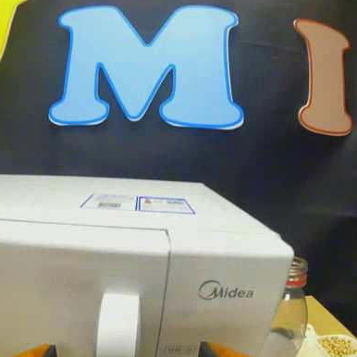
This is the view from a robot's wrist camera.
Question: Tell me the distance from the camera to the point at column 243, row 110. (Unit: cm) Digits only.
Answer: 52.6

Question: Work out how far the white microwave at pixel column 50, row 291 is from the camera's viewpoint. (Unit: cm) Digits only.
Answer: 13.0

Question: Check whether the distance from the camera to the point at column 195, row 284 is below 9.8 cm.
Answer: no

